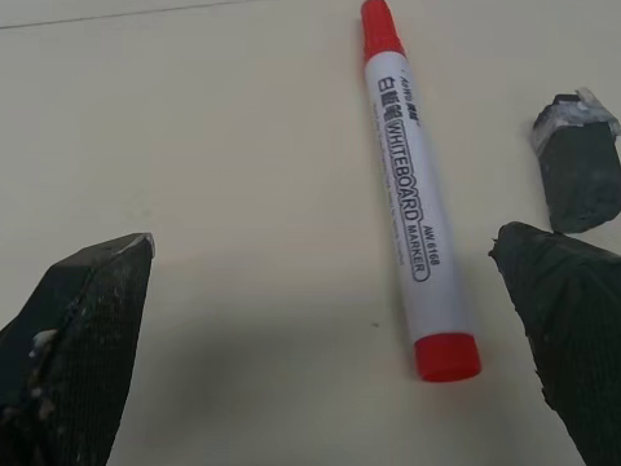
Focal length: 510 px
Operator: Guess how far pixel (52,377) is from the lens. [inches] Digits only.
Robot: 2.4
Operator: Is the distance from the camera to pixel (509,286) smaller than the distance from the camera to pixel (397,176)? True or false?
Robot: true
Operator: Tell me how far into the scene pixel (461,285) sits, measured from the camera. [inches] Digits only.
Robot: 5.2
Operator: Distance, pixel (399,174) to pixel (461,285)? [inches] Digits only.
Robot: 1.4
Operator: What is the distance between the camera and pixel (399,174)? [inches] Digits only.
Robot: 5.7
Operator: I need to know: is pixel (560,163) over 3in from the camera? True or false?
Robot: true
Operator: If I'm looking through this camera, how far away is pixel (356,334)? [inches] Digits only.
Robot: 5.2
